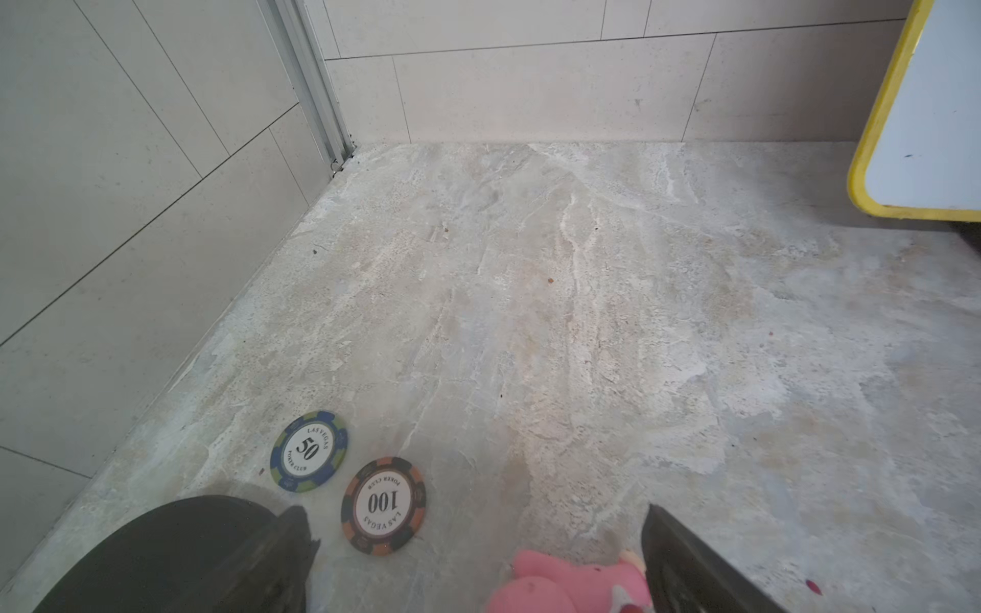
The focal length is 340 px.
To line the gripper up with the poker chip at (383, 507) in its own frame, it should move 43 mm to the left and 54 mm down.
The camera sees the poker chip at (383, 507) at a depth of 158 mm.
